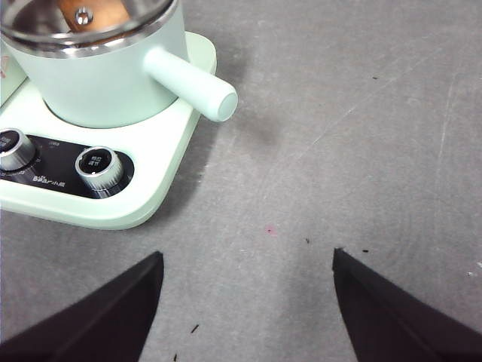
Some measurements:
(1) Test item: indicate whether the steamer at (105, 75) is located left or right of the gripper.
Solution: left
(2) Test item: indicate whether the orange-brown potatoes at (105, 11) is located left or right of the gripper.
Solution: left
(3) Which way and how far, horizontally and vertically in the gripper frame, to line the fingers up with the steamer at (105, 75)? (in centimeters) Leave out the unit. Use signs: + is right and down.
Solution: (-11.6, -5.0)
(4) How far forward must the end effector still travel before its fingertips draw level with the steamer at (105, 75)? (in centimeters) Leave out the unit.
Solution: 18.7
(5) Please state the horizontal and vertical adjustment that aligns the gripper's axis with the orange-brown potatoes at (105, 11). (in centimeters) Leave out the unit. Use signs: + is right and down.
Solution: (-11.1, -9.8)
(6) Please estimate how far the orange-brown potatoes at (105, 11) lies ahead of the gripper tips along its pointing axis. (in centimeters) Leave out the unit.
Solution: 19.0
